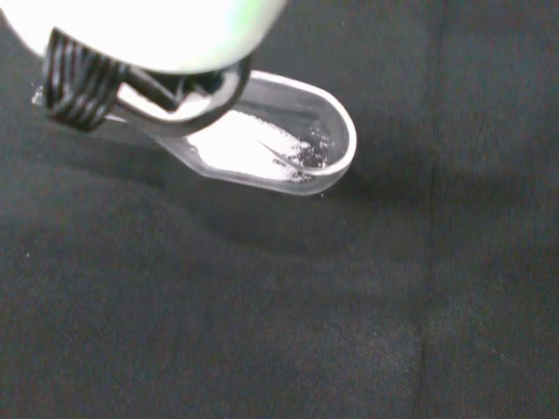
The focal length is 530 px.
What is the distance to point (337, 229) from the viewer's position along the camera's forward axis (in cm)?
17.0

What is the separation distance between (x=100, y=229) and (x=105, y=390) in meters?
0.050

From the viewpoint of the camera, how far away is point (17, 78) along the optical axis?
19.8 centimetres

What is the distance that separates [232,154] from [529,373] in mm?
110

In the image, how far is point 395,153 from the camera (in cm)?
18.7

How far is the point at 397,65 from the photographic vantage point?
0.209 m

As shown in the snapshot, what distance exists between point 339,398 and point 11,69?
0.165m

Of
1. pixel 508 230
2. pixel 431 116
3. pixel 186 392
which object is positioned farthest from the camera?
pixel 431 116

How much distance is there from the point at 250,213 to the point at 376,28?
4.02 inches

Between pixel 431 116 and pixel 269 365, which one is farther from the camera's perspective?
pixel 431 116

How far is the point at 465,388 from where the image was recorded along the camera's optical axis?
0.482ft

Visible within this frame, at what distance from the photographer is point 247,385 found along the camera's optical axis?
0.475ft

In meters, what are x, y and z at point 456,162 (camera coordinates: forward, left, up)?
(0.186, -0.060, 0.017)

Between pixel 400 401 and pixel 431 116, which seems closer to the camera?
pixel 400 401

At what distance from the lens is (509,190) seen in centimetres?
18.1

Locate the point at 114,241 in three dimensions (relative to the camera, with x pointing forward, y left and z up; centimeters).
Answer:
(16.5, 5.2, -1.0)

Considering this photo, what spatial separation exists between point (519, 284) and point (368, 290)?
0.046 m

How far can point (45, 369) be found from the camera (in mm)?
145

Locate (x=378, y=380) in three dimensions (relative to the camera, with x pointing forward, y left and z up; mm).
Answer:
(147, -26, -47)

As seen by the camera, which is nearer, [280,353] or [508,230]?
[280,353]

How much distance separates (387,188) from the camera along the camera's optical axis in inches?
7.06

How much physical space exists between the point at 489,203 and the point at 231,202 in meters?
0.085

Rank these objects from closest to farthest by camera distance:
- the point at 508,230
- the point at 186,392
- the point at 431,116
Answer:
1. the point at 186,392
2. the point at 508,230
3. the point at 431,116
